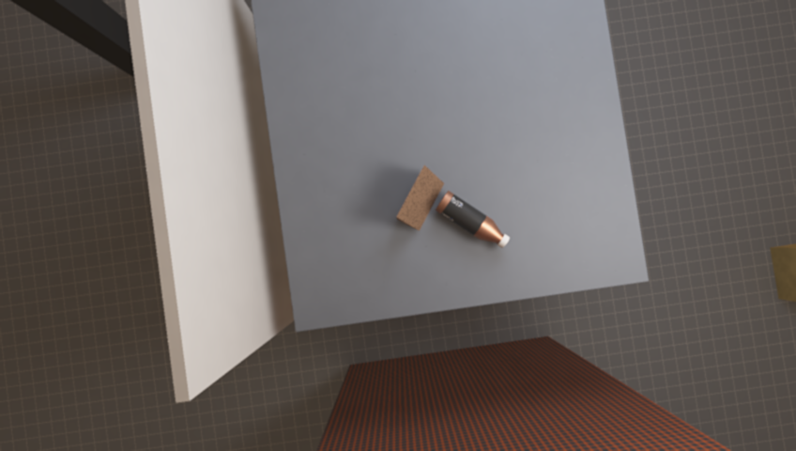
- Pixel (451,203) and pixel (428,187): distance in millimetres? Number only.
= 64
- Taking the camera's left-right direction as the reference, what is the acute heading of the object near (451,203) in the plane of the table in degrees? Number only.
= 34
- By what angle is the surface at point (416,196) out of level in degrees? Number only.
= 59
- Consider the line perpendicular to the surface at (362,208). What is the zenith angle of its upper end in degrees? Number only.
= 0
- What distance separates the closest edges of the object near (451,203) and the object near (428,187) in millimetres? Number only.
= 11
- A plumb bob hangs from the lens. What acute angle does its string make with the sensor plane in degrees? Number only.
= 88
